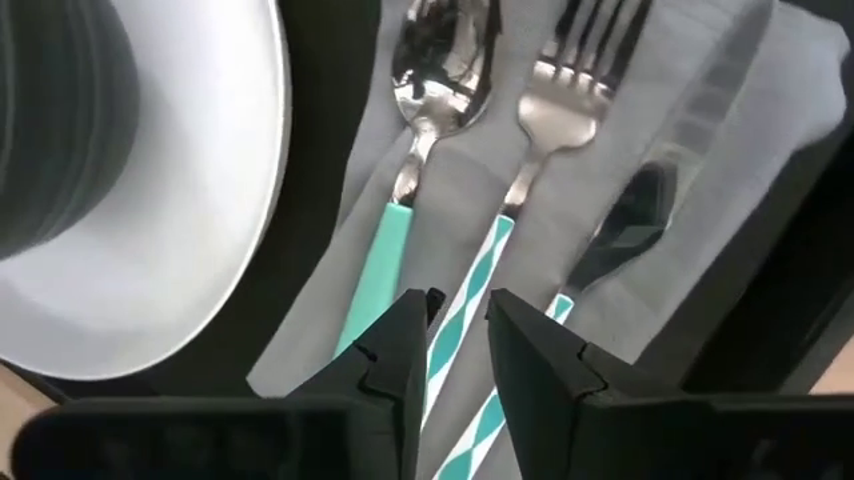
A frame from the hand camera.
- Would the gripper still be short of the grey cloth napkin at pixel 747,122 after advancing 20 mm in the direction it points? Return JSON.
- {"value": true}
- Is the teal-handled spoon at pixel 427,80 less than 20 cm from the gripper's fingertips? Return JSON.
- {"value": true}
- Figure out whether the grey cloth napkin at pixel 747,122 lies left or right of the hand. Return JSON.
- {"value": "right"}
